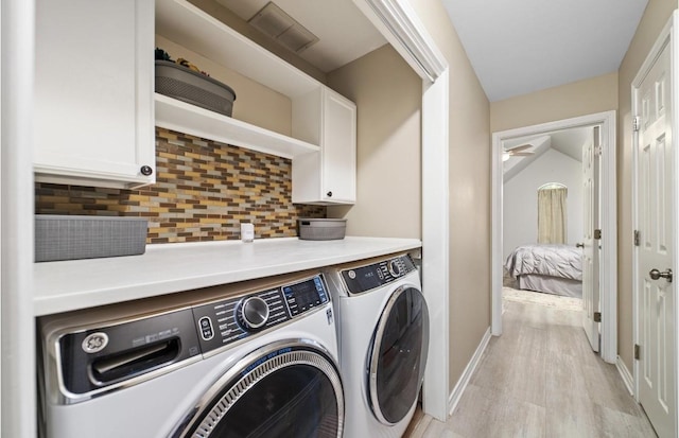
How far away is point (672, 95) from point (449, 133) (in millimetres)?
951

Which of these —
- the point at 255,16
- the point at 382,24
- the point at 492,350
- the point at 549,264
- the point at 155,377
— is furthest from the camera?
the point at 549,264

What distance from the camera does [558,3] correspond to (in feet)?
5.25

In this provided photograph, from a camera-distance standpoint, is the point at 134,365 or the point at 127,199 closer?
the point at 134,365

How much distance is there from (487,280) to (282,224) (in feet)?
7.02

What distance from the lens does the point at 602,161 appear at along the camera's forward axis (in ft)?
7.48

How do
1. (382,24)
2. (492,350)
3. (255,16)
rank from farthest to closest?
(492,350) > (255,16) > (382,24)

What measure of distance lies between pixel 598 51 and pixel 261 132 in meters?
2.52

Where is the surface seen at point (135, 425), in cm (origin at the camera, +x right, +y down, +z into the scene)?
(-34, 35, 46)

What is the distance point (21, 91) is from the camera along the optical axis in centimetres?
32

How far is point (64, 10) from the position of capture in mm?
783

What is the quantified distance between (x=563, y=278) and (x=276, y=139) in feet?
15.5

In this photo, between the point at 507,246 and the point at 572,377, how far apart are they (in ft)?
18.8

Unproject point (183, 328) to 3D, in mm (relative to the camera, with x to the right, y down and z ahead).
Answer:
(-319, 223, 554)

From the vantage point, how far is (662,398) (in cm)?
139

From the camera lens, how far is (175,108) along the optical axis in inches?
42.8

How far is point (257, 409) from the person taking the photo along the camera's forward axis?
2.11 feet

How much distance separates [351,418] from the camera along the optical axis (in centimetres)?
98

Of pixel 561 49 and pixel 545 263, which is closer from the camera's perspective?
pixel 561 49

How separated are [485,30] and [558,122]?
128cm

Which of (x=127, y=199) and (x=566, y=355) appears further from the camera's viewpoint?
(x=566, y=355)

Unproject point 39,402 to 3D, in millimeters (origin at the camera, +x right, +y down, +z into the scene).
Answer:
(-473, 290, 429)

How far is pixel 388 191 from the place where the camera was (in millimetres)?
1807
